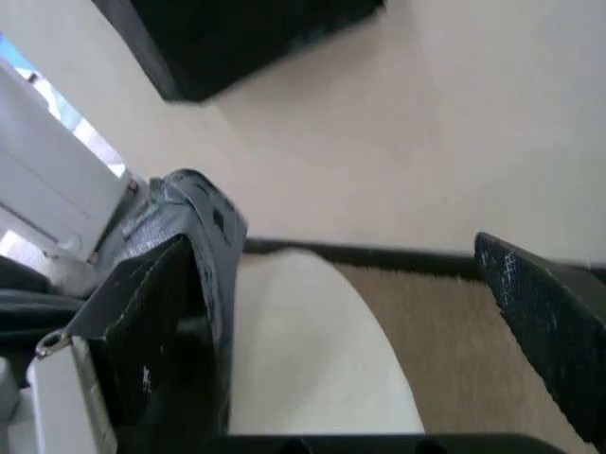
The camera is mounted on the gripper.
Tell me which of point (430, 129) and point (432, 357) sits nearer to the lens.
The closer one is point (430, 129).
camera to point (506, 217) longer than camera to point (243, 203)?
No.
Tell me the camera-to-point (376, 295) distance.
Approximately 24.0 inches.
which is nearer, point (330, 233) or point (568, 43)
It looks like point (568, 43) is nearer.
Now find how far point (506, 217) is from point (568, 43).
Around 7.7 inches, point to point.
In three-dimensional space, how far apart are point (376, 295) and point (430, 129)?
I get 12.4 inches.
